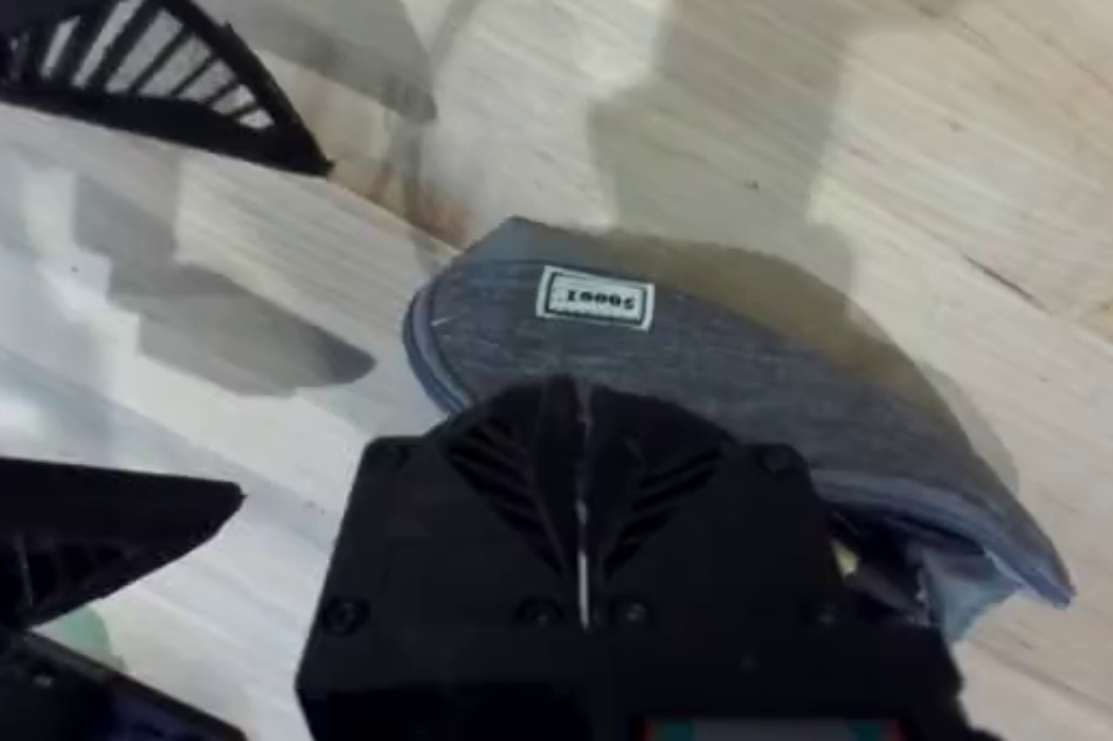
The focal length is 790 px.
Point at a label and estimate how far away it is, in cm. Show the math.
Location: (580, 297)
Endpoints: (539, 290), (652, 309)
Span in pixels = √((652 - 539)² + (309 - 290)²) = 115 px
Actual span ≈ 3.7 cm
Depth = focal length × actual span / span in pixels = 790 × 3.7 / 115 = 25.4 cm
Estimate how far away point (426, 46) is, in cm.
27.0
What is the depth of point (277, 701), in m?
0.395
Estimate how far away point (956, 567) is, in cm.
28.7
